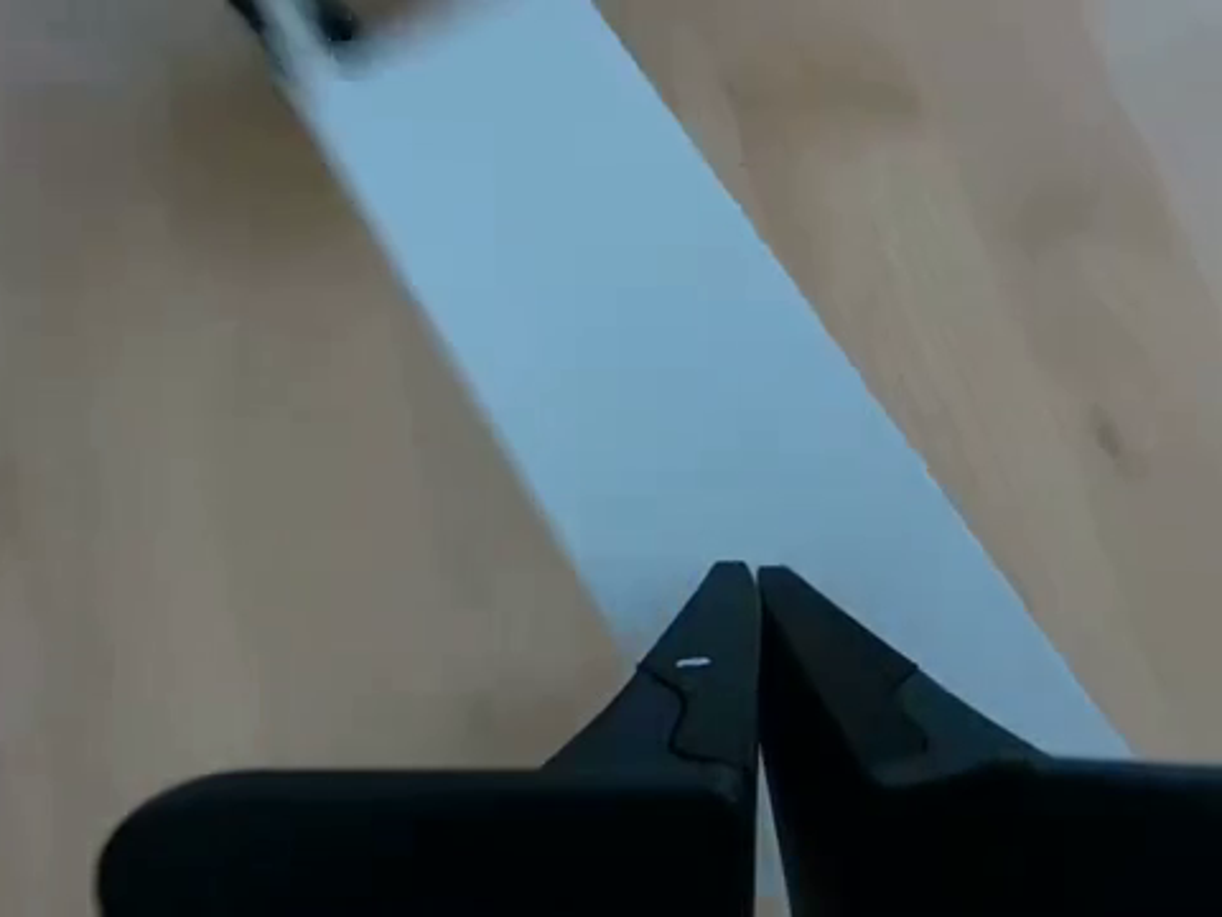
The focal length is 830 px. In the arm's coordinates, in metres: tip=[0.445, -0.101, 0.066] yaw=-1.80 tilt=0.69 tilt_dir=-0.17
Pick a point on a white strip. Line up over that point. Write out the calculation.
White strip: at (619, 296)
Spot straight below the gripper: (734, 654)
Offset right in the image ≈ -0.019 m
Offset up in the image ≈ 0.053 m
Image right, in the arm's axes = (cos(yaw), sin(yaw)) = (cos(-1.80), sin(-1.80)) = (-0.227, -0.974)
Image up, in the arm's axes = (-sin(yaw), cos(yaw)) = (0.974, -0.227)
Move = offset right × image right + offset up × image up = -0.019 × (-0.227, -0.974) + 0.053 × (0.974, -0.227) = (0.056, 0.006) m
Goal = tip + move = (0.445, -0.101) + (0.056, 0.006) = (0.501, -0.095) m
Distance to move = √(0.056² + 0.006²) = 0.056 m
Lined up before the move (within 0.02 m)? 0.056 ≥ 0.02, so no
